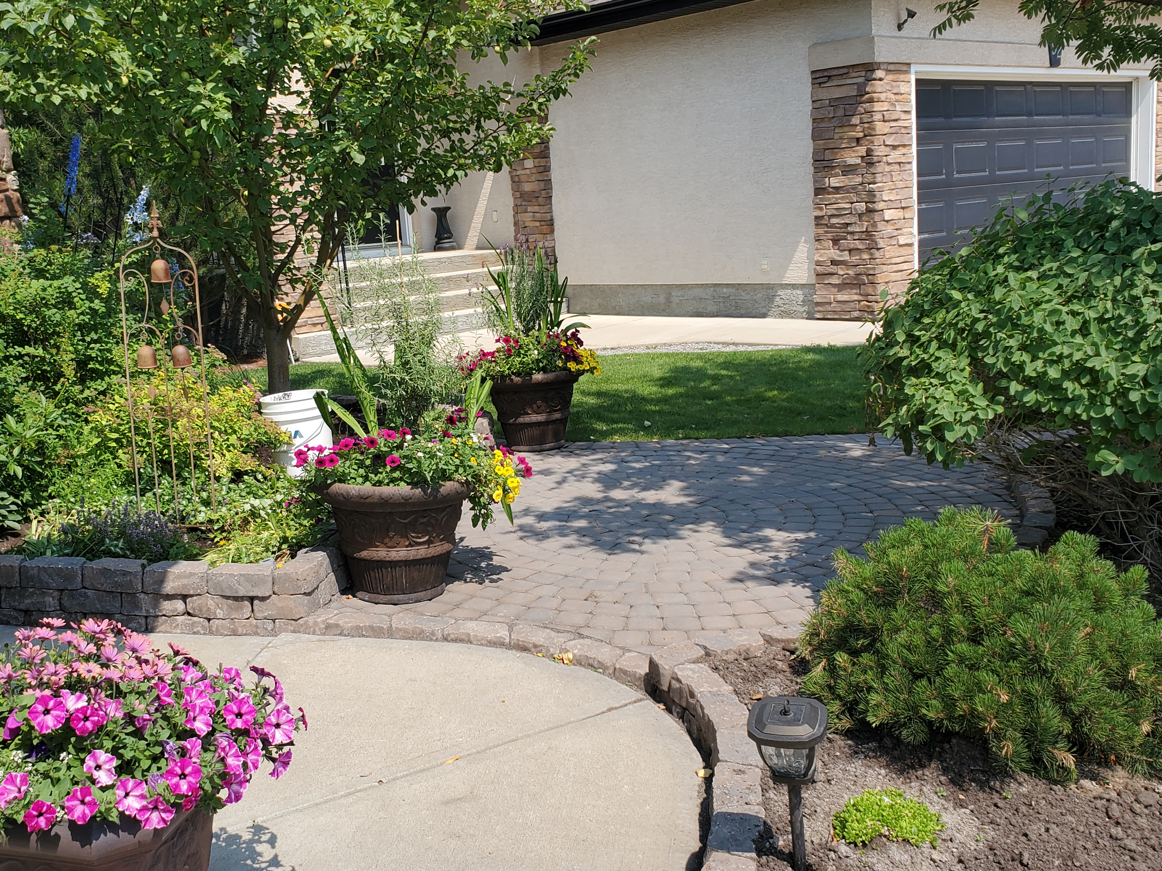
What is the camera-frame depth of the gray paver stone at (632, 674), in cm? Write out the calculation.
Opposite edges: (637, 652), (637, 689)
True size parallel to the image plane ~ 14.5 cm
Size in pixels = 689 - 652 = 37 px
Focal length ~ 1090 px
Depth = focal length * true size / size in pixels = 1090 * 14.5 / 37 = 427.2 cm
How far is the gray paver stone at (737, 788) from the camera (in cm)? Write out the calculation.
Opposite edges: (712, 788), (760, 788)
True size parallel to the image plane ~ 14.7 cm
Size in pixels = 760 - 712 = 48 px
Depth = focal length * true size / size in pixels = 1090 * 14.7 / 48 = 333.8 cm
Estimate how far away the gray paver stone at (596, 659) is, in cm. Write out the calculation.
Opposite edges: (562, 644), (616, 663)
True size parallel to the image plane ~ 22.8 cm
Size in pixels = sqrt((616 - 562)**2 + (663 - 644)**2) = 57 px
Depth = focal length * true size / size in pixels = 1090 * 22.8 / 57 = 436.0 cm
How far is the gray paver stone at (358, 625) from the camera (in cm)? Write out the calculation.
Opposite edges: (326, 623), (390, 626)
True size parallel to the image plane ~ 28.1 cm
Size in pixels = sqrt((390 - 326)**2 + (626 - 623)**2) = 64 px
Depth = focal length * true size / size in pixels = 1090 * 28.1 / 64 = 478.6 cm
